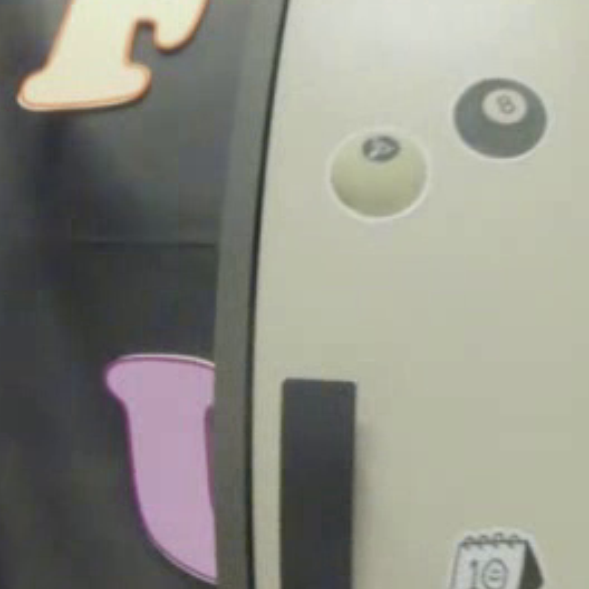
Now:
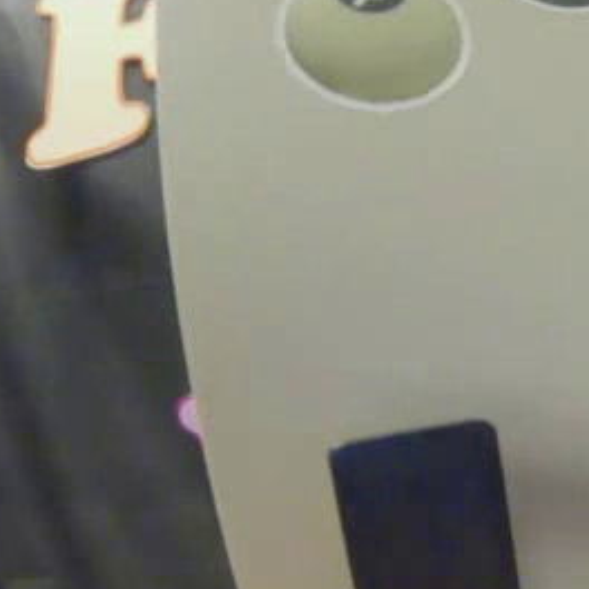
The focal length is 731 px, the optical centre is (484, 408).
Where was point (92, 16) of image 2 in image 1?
out of view
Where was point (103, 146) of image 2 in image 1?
[96, 100]
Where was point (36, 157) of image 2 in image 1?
[29, 97]
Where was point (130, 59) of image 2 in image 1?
[144, 21]
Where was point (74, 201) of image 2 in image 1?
[53, 148]
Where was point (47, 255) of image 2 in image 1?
[14, 195]
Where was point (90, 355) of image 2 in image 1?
[28, 302]
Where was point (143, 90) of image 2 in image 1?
[152, 57]
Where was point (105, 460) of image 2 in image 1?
[18, 402]
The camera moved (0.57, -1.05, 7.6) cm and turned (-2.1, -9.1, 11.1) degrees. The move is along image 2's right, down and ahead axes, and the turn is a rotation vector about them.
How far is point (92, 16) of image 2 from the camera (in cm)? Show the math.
In image 1: out of view, so can't triangulate
Depth by eye ≈ 72.0 cm
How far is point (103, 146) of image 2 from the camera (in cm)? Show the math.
In image 1: (96, 100)
Lens distortion: too large to triangulate
Depth by eye ≈ 74.1 cm
